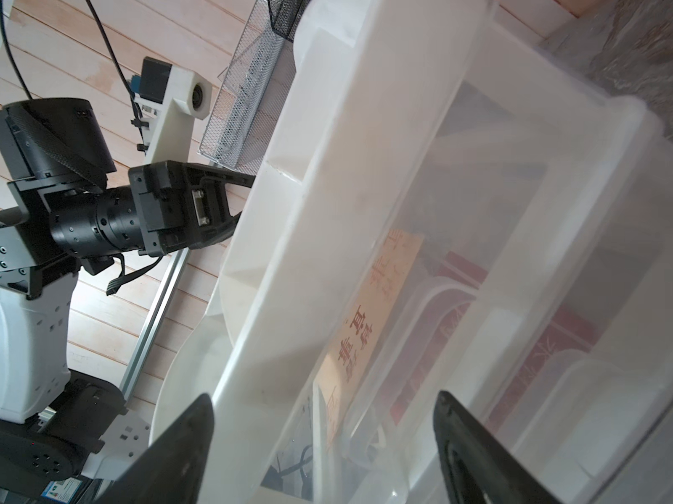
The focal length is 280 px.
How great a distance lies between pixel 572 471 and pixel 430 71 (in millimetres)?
229

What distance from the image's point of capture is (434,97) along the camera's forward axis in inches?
3.04

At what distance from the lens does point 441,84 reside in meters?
0.08

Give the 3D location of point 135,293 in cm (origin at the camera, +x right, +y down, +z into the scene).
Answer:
(-52.0, 9.9, 71.0)

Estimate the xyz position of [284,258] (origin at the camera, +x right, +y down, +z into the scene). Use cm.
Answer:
(-1.6, 0.2, 8.7)

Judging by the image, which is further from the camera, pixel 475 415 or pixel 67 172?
pixel 67 172

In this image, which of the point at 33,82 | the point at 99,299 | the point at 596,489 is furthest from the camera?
the point at 99,299

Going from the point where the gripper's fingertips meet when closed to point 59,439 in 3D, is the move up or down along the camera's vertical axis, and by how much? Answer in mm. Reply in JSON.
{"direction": "down", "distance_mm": 154}

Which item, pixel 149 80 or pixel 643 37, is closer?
pixel 149 80

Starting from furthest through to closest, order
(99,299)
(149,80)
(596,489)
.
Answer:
(99,299)
(149,80)
(596,489)

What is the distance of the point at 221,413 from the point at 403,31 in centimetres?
12.0

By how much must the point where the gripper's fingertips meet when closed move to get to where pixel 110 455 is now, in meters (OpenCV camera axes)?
(-0.274, 0.184, 0.242)

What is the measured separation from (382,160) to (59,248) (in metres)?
0.33

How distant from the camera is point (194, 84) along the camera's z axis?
8.75 inches

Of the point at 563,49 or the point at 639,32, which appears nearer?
the point at 639,32

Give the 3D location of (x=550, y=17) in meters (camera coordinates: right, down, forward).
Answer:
(0.323, -0.331, 0.435)

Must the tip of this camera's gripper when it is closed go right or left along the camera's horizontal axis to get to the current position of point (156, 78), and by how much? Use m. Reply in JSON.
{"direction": "left", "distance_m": 0.141}

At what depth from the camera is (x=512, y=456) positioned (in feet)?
0.23

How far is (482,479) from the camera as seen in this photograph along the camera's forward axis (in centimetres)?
7.7

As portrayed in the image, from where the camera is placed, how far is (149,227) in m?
0.21

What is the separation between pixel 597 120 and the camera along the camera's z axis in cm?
9.4

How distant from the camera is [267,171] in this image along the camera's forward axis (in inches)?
8.25

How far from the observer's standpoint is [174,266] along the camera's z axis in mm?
701

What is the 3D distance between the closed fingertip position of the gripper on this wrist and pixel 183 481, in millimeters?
44

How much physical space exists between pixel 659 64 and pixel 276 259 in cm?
36.4

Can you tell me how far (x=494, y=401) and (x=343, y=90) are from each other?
0.418ft
